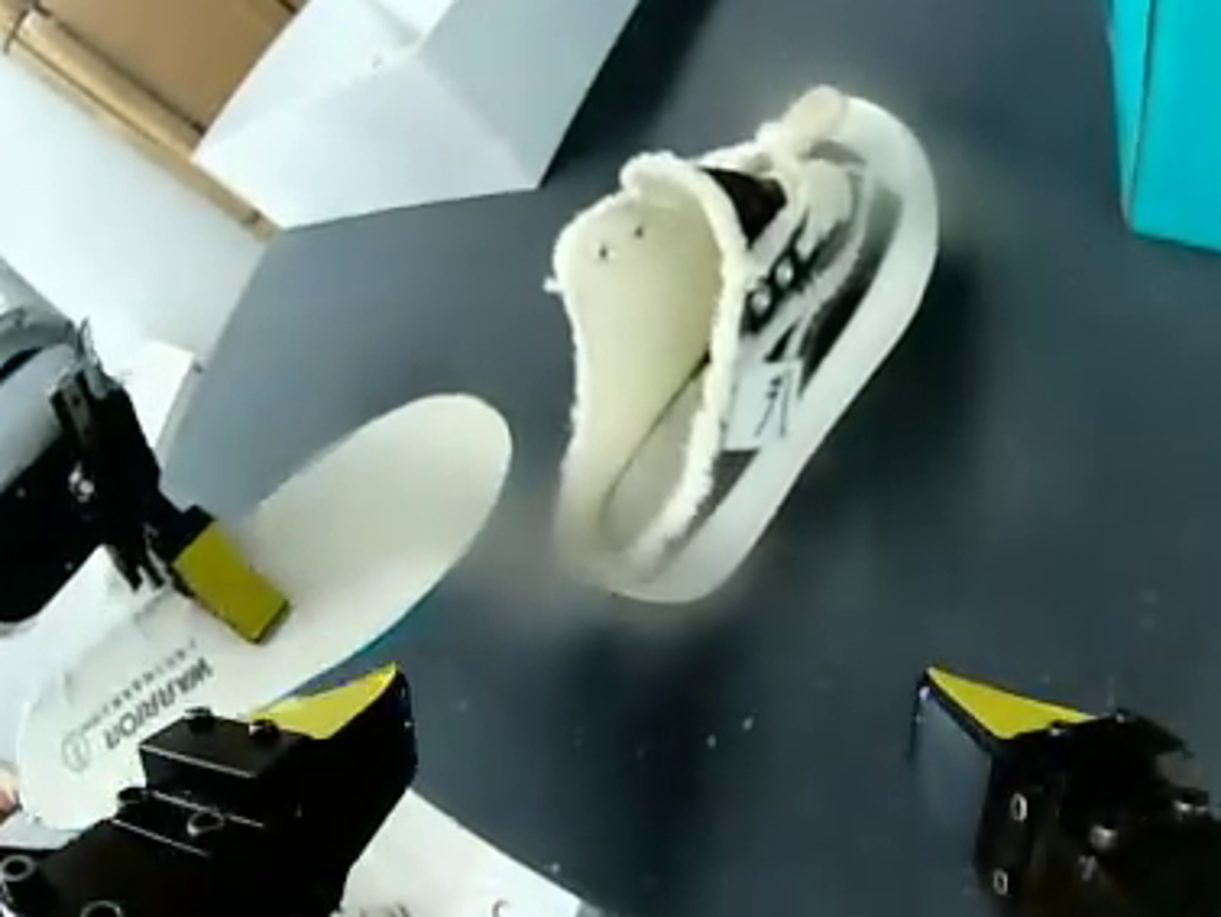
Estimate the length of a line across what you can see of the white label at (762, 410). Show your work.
Actual size ≈ 3.2 cm
Edges: (754, 448), (772, 365)
Size in the image = sqrt((772 - 754)^2 + (448 - 365)^2) = 85 px
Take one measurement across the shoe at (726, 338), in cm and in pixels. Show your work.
Actual size ≈ 13.6 cm
Edges: (569, 228), (836, 416)
Size in the image = sqrt((836 - 569)^2 + (416 - 228)^2) = 327 px
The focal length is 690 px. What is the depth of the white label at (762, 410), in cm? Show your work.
Depth = focal length * actual size / size in the image = 690 * 3.2 / 85 = 26.0 cm
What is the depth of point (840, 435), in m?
0.293
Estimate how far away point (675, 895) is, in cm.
24.4
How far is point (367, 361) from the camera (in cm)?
46.1
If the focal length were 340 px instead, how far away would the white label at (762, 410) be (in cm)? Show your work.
Depth = focal length * actual size / size in the image = 340 * 3.2 / 85 = 12.8 cm
